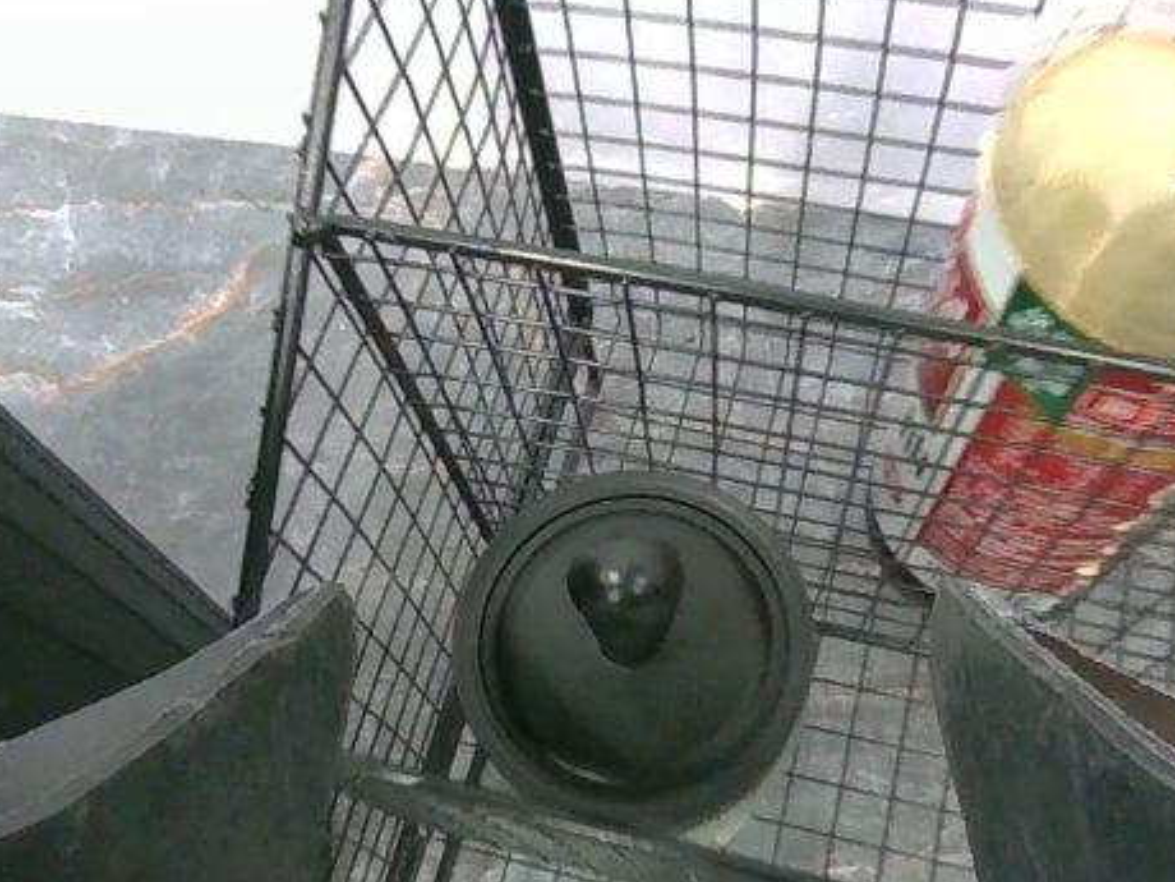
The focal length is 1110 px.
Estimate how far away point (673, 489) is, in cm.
19.3
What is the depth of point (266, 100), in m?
0.411
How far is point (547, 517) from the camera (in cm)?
19.5
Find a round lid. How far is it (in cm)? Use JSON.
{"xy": [629, 627], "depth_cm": 16.2}
